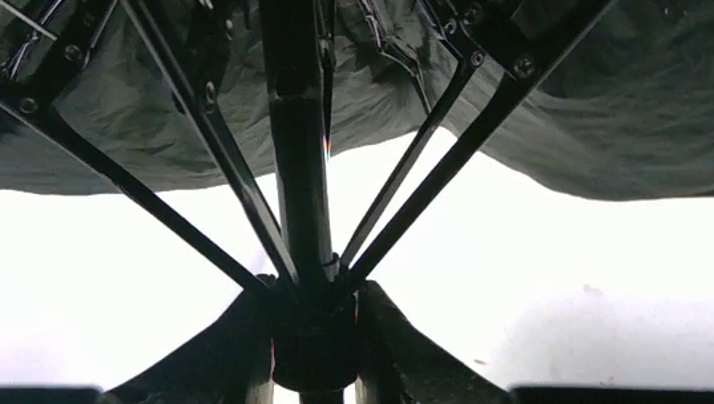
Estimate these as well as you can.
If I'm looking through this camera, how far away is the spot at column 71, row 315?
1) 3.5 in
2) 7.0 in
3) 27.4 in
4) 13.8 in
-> 3) 27.4 in
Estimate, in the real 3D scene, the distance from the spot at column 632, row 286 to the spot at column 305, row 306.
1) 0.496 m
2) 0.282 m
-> 1) 0.496 m
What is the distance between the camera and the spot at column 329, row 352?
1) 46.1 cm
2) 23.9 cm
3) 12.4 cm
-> 3) 12.4 cm
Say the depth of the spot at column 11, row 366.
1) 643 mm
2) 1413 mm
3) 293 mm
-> 1) 643 mm
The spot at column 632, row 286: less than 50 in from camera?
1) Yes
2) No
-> 1) Yes
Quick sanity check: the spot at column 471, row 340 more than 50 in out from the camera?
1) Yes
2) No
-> 2) No
